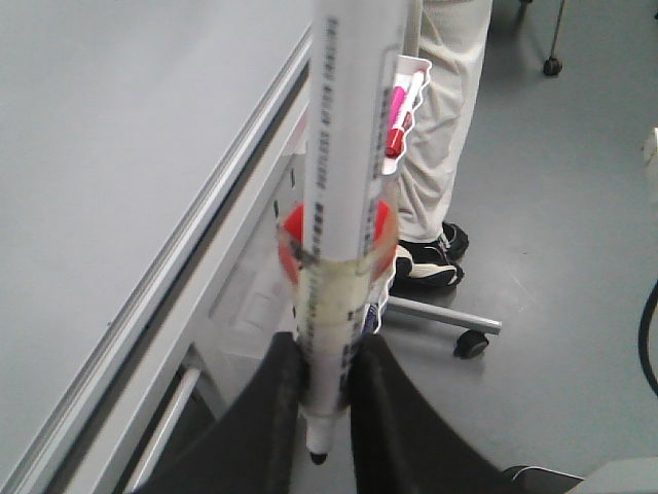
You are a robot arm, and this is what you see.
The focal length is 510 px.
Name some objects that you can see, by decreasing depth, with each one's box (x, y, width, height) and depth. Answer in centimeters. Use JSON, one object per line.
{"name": "black shoe", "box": [437, 222, 32, 39], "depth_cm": 123.1}
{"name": "black shoe", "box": [395, 241, 69, 47], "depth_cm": 113.8}
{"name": "red marker", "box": [386, 71, 39, 87], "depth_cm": 51.7}

